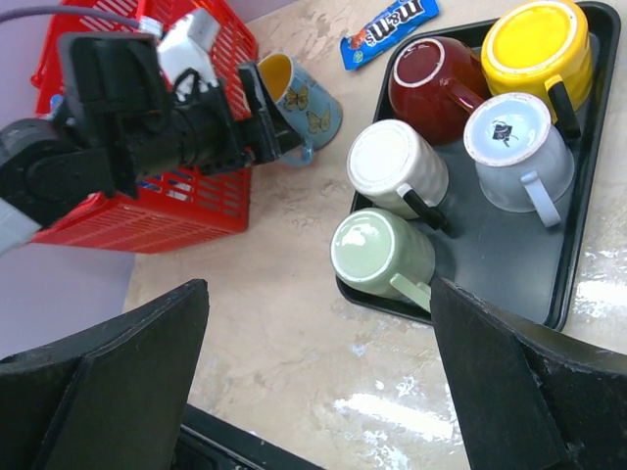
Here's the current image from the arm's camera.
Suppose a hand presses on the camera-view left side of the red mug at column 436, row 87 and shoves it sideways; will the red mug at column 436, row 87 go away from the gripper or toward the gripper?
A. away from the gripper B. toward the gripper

A.

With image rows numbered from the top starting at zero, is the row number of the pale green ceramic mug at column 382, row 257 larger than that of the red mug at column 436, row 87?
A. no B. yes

B.

